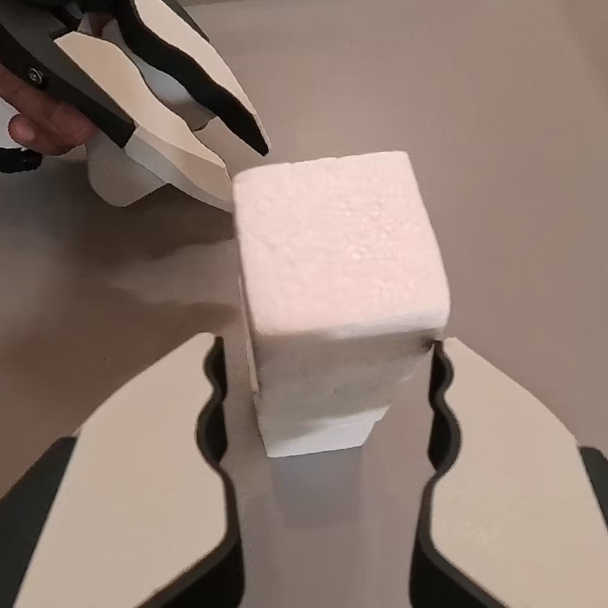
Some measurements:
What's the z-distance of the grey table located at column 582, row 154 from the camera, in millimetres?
Maybe 342 mm.
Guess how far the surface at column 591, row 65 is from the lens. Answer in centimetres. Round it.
About 38 cm from the camera.
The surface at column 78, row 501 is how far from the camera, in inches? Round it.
3 in.
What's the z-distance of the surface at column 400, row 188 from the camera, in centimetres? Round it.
Approximately 14 cm.
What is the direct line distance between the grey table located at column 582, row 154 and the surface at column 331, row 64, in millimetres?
176 mm or so.
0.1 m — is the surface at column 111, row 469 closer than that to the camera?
Yes
